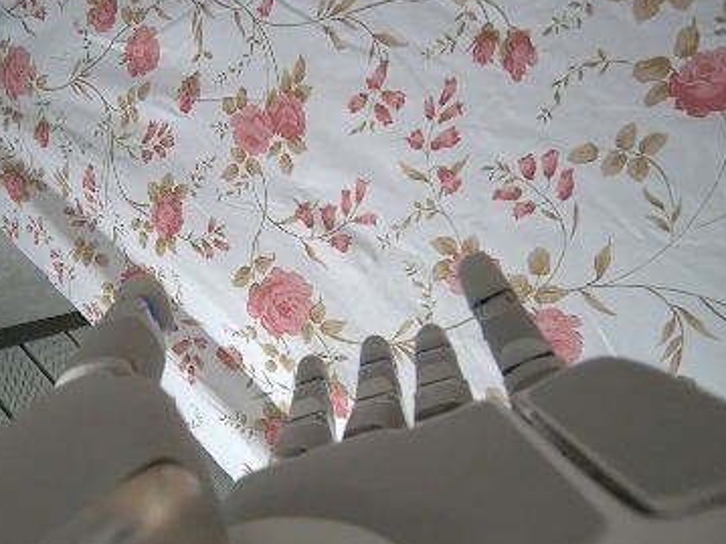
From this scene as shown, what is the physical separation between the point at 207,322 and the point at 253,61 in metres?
0.316

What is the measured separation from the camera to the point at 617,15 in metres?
0.478

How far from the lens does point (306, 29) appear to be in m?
0.542

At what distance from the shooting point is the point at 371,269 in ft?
1.748

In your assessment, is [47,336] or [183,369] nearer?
[183,369]

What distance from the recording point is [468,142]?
508 millimetres

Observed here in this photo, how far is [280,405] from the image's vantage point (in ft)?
1.942

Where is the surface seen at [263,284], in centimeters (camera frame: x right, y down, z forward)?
(-12.7, 1.4, 55.8)

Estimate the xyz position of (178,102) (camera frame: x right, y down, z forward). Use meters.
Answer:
(-0.249, -0.211, 0.587)

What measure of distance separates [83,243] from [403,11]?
0.530 metres

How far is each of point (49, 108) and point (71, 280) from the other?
256 millimetres

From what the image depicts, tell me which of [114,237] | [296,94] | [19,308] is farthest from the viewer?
[19,308]

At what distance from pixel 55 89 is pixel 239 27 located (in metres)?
0.338

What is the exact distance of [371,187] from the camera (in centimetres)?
53.1

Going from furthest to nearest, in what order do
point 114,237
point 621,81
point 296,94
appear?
point 114,237 > point 296,94 > point 621,81

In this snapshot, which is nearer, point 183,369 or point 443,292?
point 443,292

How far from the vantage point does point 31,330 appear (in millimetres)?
1421

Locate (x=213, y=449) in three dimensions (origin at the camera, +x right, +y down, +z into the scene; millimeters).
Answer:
(-212, 234, 594)

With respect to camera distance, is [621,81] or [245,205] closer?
[621,81]

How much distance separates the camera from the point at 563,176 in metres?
0.492

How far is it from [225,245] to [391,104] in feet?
0.811

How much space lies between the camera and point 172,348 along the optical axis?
596 millimetres

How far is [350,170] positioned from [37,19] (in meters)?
0.573
